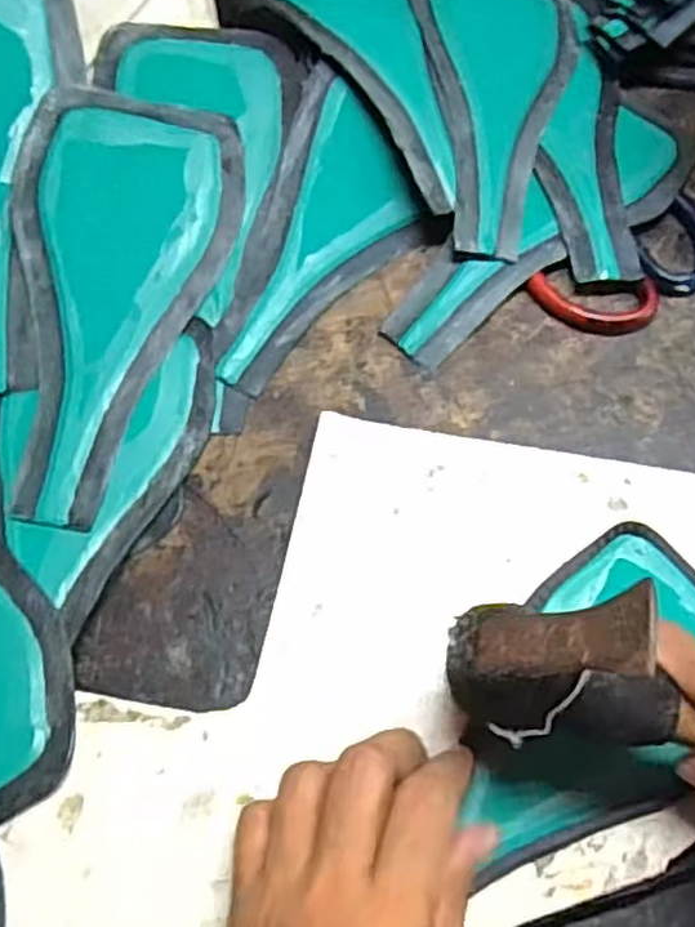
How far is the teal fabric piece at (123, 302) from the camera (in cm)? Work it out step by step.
Endpoints: (140, 101), (81, 529)
True size: about 20.6 cm
Size in pixels = sqrt((140 - 81)^2 + (529 - 101)^2) = 432 px
Focal length: about 820 px
Depth = focal length * true size / size in pixels = 820 * 20.6 / 432 = 39.1 cm
